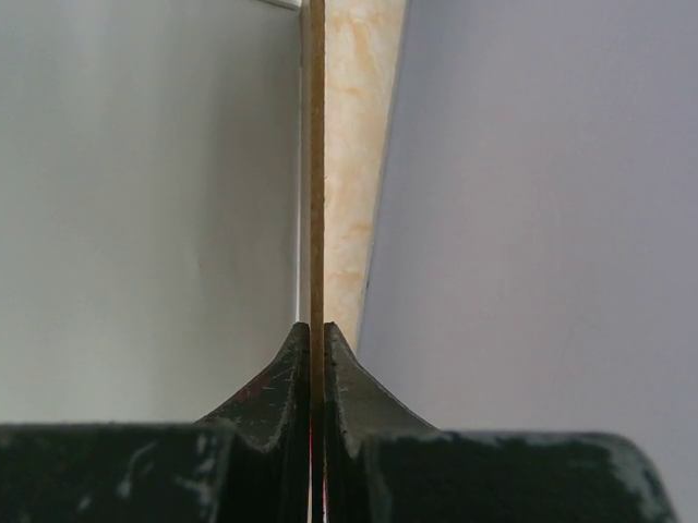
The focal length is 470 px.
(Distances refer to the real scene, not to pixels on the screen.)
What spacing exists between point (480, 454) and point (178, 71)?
13.12 inches

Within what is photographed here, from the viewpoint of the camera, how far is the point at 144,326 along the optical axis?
0.323 m

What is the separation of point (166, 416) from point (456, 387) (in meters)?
0.299

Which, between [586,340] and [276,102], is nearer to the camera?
[276,102]

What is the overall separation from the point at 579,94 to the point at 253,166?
300 mm

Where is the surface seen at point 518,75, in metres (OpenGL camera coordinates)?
(0.165, 0.182, -0.466)

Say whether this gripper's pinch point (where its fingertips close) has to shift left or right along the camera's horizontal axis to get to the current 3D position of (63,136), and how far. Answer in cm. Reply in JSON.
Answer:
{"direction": "left", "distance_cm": 15.3}

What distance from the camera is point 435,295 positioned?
0.523 m

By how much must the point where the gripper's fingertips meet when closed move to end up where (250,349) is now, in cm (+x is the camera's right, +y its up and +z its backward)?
(-7.5, -5.3, -24.9)

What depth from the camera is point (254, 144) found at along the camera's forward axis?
366mm

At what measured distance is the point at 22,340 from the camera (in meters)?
0.266

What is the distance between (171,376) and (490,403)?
1.030 ft

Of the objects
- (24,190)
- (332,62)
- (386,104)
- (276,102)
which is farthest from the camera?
(386,104)

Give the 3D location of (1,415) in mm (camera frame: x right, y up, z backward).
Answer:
(-203, -90, -264)

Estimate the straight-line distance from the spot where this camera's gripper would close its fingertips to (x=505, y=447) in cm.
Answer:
11.8

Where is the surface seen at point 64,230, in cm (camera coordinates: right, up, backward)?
(-17.0, 1.9, -27.4)

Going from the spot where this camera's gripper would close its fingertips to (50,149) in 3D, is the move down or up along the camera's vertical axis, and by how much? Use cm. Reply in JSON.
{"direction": "up", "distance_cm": 8.5}

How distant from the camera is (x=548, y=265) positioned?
0.448 m

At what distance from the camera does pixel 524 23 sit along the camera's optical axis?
46.3cm

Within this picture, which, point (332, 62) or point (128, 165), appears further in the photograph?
point (332, 62)

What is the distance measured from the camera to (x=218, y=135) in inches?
13.40

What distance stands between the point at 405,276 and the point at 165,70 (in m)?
0.338

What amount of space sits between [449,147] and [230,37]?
26.7 cm

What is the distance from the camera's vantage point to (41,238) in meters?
0.265

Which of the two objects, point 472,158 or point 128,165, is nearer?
point 128,165

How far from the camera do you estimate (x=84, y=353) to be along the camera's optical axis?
0.295 meters

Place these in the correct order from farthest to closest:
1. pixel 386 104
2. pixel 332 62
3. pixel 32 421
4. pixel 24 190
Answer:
pixel 386 104
pixel 332 62
pixel 32 421
pixel 24 190
